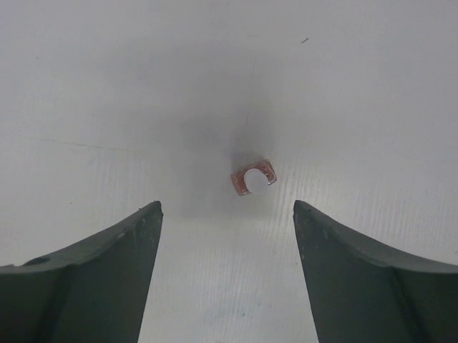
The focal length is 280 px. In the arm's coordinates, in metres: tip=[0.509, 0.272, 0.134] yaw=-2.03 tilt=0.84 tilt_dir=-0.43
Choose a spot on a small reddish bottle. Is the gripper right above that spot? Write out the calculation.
Small reddish bottle: pixel (252, 180)
Spot straight below the gripper: (232, 189)
Error right in the image ≈ 0.016 m
Error up in the image ≈ 0.011 m
Image right, in the arm's axes = (cos(yaw), sin(yaw)) = (cos(-2.03), sin(-2.03)) = (-0.443, -0.896)
Image up, in the arm's axes = (-sin(yaw), cos(yaw)) = (0.896, -0.443)
Move = error right × image right + error up × image up = 0.016 × (-0.443, -0.896) + 0.011 × (0.896, -0.443) = (0.003, -0.019) m
Goal = tip + move = (0.509, 0.272) + (0.003, -0.019) = (0.512, 0.253) m
Length of the move = √(0.003² + (-0.019)²) = 0.019 m
Lined up (within 0.02 m)? 0.019 < 0.02, so yes
